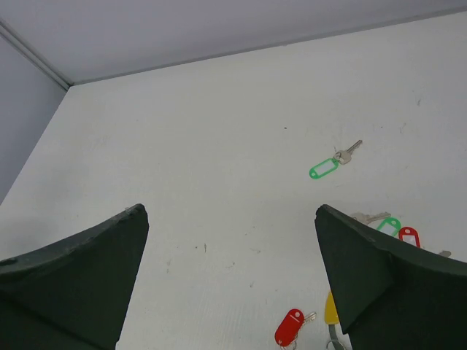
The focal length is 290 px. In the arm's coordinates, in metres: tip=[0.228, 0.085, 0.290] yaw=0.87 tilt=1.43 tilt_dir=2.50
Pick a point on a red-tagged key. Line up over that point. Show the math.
Red-tagged key: at (287, 331)
Spot straight below the gripper: (306, 292)
Error right in the picture ≈ -0.027 m
Error up in the picture ≈ -0.046 m
Picture right, in the arm's axes = (cos(yaw), sin(yaw)) = (cos(0.87), sin(0.87)) = (0.645, 0.764)
Picture up, in the arm's axes = (-sin(yaw), cos(yaw)) = (-0.764, 0.645)
Move = error right × picture right + error up × picture up = -0.027 × (0.645, 0.764) + (-0.046) × (-0.764, 0.645) = (0.018, -0.050) m
Target = tip + move = (0.228, 0.085) + (0.018, -0.050) = (0.246, 0.035) m
Length of the move = √(0.018² + (-0.050)²) = 0.053 m
Already lined up (within 0.02 m)? 0.053 ≥ 0.02, so no
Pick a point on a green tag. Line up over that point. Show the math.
Green tag: at (326, 167)
Spot straight below the gripper: (306, 292)
Error right in the picture ≈ 0.055 m
Error up in the picture ≈ 0.185 m
Picture right, in the arm's axes = (cos(yaw), sin(yaw)) = (cos(0.87), sin(0.87)) = (0.645, 0.764)
Picture up, in the arm's axes = (-sin(yaw), cos(yaw)) = (-0.764, 0.645)
Move = error right × picture right + error up × picture up = 0.055 × (0.645, 0.764) + 0.185 × (-0.764, 0.645) = (-0.106, 0.161) m
Target = tip + move = (0.228, 0.085) + (-0.106, 0.161) = (0.122, 0.246) m
Length of the move = √((-0.106)² + 0.161²) = 0.193 m
Already lined up (within 0.02 m)? 0.193 ≥ 0.02, so no
